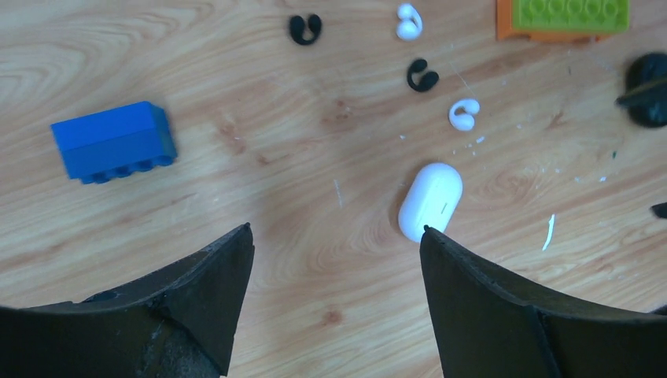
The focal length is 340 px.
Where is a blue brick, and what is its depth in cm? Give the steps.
Location: (114, 141)
Endpoints: (106, 110), (123, 176)
Apparent size = sqrt((123 - 106)^2 + (176 - 110)^2) = 68 px
Real size: about 4.6 cm
Distance from the camera = focal length * real size / apparent size = 340 * 4.6 / 68 = 23.0 cm
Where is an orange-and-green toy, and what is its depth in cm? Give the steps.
Location: (562, 17)
Endpoints: (495, 21), (629, 21)
Apparent size = 629 - 495 = 134 px
Real size: about 10.3 cm
Distance from the camera = focal length * real size / apparent size = 340 * 10.3 / 134 = 26.1 cm
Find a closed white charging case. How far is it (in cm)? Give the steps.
Location: (430, 201)
Endpoints: (411, 240), (449, 165)
Apparent size = sqrt((449 - 411)^2 + (240 - 165)^2) = 84 px
Real size: about 6.7 cm
Distance from the camera = focal length * real size / apparent size = 340 * 6.7 / 84 = 27.1 cm
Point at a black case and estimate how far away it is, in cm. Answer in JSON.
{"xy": [650, 113], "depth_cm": 29.4}
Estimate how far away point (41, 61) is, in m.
0.250
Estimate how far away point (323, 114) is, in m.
0.277
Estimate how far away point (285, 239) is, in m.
0.277
